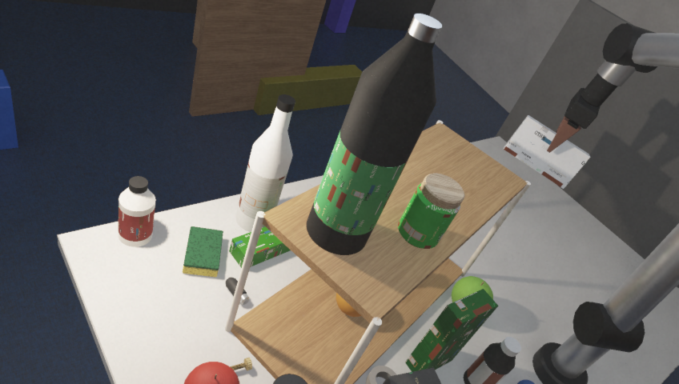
### Please determine how far apart the spot at pixel (565, 142) and the jar seen at (431, 210) are. Reply in plain English.
The jar seen at (431, 210) lies at a distance from the spot at pixel (565, 142) of about 0.626 meters.

### Please determine how far apart the sponge seen at (202, 252) and the bottle seen at (493, 362) are. Reply in plain English.
The bottle seen at (493, 362) lies at a distance from the sponge seen at (202, 252) of about 0.544 meters.

### Please determine how far apart the spot at pixel (186, 159) and the box seen at (538, 157) are. Reply in plain English.
The box seen at (538, 157) lies at a distance from the spot at pixel (186, 159) of about 1.639 meters.

### Please determine how far apart the spot at pixel (259, 45) and the spot at pixel (467, 215) are. Reply in plain English.
The spot at pixel (467, 215) lies at a distance from the spot at pixel (259, 45) of about 1.947 meters.

### Please determine how far apart the spot at pixel (240, 158) and the spot at pixel (474, 287) are. Reply in plain English.
The spot at pixel (474, 287) lies at a distance from the spot at pixel (240, 158) of about 1.668 meters.

### the depth at the box seen at (538, 157)? Reply in plain English.
From where the picture was taken, the box seen at (538, 157) is about 1.169 meters away.

